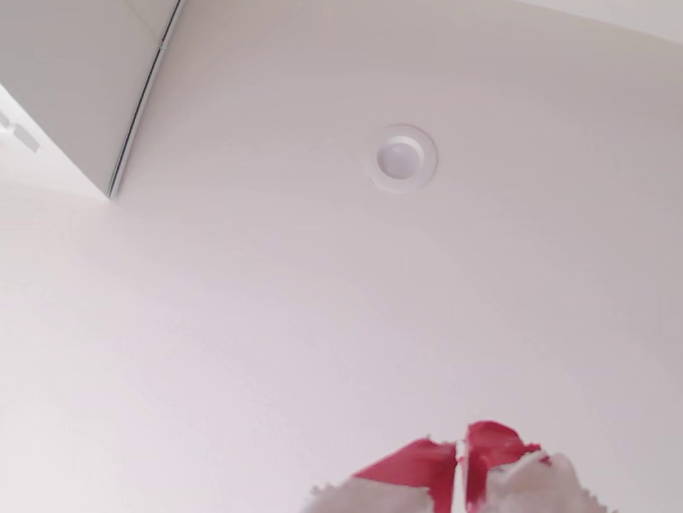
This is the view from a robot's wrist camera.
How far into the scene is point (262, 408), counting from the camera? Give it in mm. 928
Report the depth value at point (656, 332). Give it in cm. 89.3
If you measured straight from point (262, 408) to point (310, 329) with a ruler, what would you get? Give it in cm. 11.1
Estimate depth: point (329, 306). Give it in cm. 94.7
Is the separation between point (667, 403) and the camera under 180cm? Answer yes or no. Yes.
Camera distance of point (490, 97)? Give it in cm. 98.9
